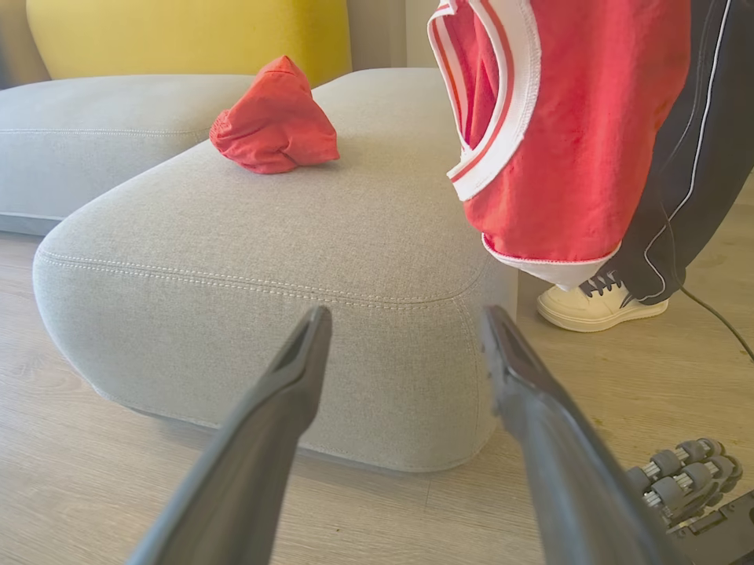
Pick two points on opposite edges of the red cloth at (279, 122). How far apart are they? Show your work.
Real size ≈ 13.3 cm
Edges: (222, 154), (316, 103)
Size in the image = √((316 − 222)² + (154 − 103)²) = 107 px
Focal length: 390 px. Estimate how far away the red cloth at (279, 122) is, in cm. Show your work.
Distance from the camera = focal length × real size / size in the image = 390 × 13.3 / 107 = 48.5 cm
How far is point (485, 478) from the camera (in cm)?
55.1
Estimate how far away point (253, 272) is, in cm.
36.8
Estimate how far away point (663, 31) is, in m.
0.180
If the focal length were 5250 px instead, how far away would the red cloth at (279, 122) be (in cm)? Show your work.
Distance from the camera = focal length × real size / size in the image = 5250 × 13.3 / 107 = 652.6 cm
